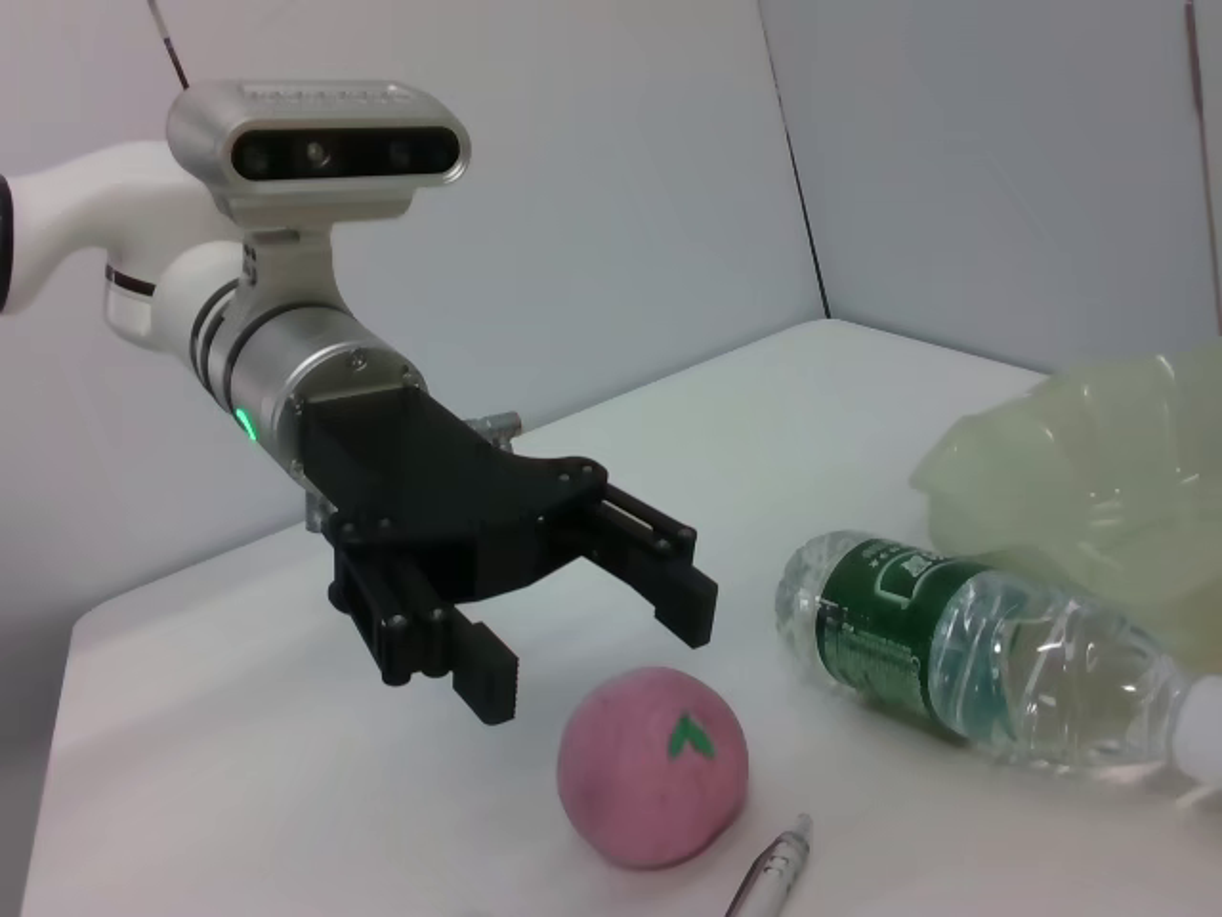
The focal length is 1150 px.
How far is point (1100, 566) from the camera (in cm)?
50.1
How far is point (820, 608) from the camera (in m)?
0.44
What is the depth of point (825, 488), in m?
0.65
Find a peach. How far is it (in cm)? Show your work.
Position in the image: (655, 765)
Edges: (582, 837), (720, 699)
Size in pixels = sqrt((720 - 582)^2 + (837 - 699)^2) = 195 px
Real size: about 6.7 cm
Depth = focal length * real size / size in pixels = 1150 * 6.7 / 195 = 39.5 cm
